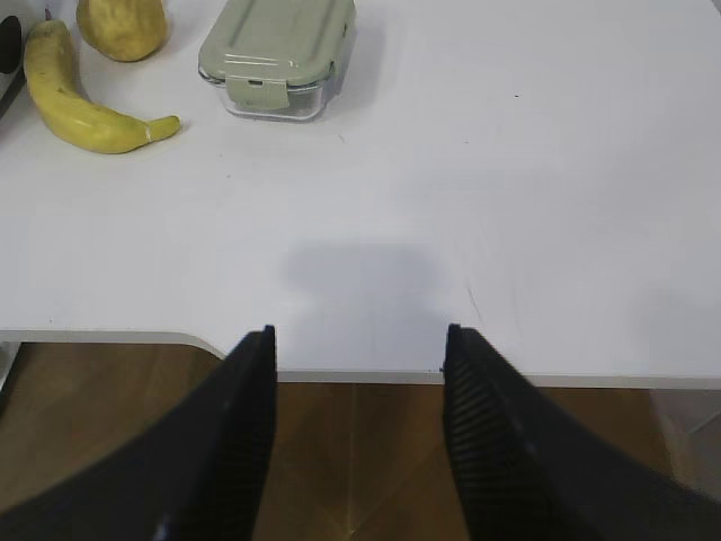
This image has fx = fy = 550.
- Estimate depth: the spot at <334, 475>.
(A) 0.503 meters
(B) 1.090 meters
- B
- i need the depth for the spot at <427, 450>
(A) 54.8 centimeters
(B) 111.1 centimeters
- B
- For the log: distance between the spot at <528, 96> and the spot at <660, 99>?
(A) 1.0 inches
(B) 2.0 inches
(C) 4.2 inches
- C
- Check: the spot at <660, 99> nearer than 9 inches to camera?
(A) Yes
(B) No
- B
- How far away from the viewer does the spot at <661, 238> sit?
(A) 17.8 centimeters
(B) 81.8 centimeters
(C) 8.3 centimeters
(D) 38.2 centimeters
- D
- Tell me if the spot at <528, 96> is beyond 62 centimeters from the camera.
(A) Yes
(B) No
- B
